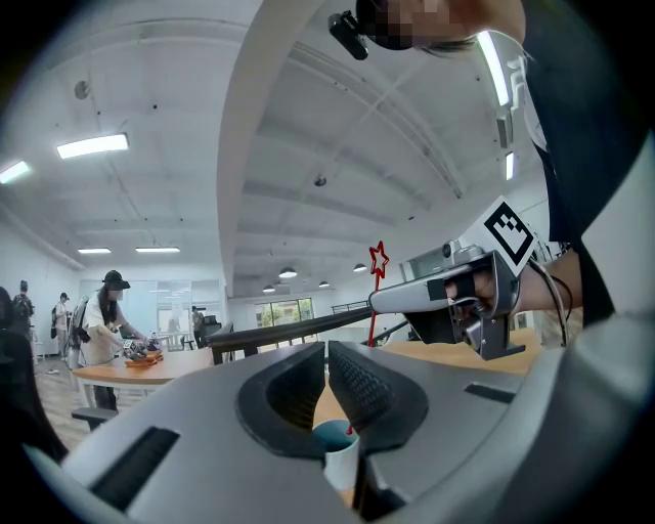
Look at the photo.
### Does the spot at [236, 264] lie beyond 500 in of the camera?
no

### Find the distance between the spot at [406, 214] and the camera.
5.653 m

